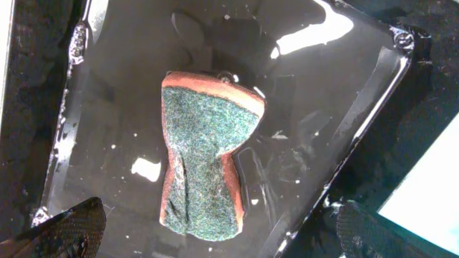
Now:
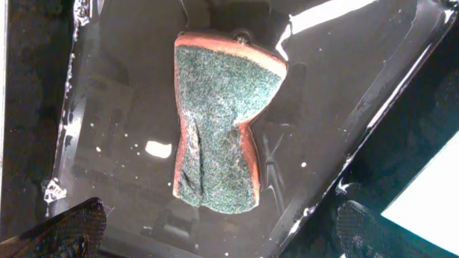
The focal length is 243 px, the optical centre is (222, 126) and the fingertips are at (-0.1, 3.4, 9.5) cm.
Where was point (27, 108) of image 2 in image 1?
[20, 142]
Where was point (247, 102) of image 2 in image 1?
[228, 138]
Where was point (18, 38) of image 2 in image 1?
[16, 80]
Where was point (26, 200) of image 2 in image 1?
[13, 229]
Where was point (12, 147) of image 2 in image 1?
[2, 181]
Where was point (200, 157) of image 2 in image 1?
[185, 187]
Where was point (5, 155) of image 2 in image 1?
out of view
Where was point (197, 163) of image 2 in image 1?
[182, 193]
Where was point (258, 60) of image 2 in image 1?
[237, 100]
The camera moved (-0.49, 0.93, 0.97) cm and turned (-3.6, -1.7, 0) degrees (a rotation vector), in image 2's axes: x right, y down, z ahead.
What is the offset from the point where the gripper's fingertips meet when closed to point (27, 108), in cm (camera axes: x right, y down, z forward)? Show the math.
Match in image 1: (20, 142)
Lens distortion: small
Without the rotation = (20, 142) rotated by (3.6, 1.7, 0) degrees = (32, 127)
Shift in y = 127 − 108 = 19 px
Pixels from centre = 127 − 126 = 1 px
Depth = (focal length × move down − pixels from centre × move ahead) / shift = (243 × 0.93 − 1 × 0.97) / 19 = (225.99 − 0.97) / 19 = 225.02 / 19 = 11.8 cm
Right of the camera = (x − centre x) × depth / focal length = (27 − 222) × 11.8 / 243 = -9.5 cm
Down from the camera = (y − centre y) × depth / focal length = (108 − 126) × 11.8 / 243 = -0.9 cm
From the fingertips = (right, down, depth) − fingertips = (-9.5, -0.9, 11.8) − (-0.1, 3.4, 9.5) = (-9.4, -4.3, 2.3) cm
Between the fingers? no
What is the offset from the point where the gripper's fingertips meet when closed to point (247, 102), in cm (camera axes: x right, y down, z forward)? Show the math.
Match in image 1: (228, 138)
Lens distortion: small
Without the rotation = (228, 138) rotated by (3.6, 1.7, 0) degrees = (235, 123)
Shift in y = 123 − 102 = 21 px
Pixels from centre = 123 − 126 = -3 px
Depth = (focal length × move down − pixels from centre × move ahead) / shift = (243 × 0.93 − (-3) × 0.97) / 21 = (225.99 − (-2.91)) / 21 = 228.9 / 21 = 10.9 cm
Right of the camera = (x − centre x) × depth / focal length = (247 − 222) × 10.9 / 243 = 1.1 cm
Down from the camera = (y − centre y) × depth / focal length = (102 − 126) × 10.9 / 243 = -1.1 cm
From the fingertips = (right, down, depth) − fingertips = (1.1, -1.1, 10.9) − (-0.1, 3.4, 9.5) = (1.2, -4.5, 1.4) cm
Between the fingers? no
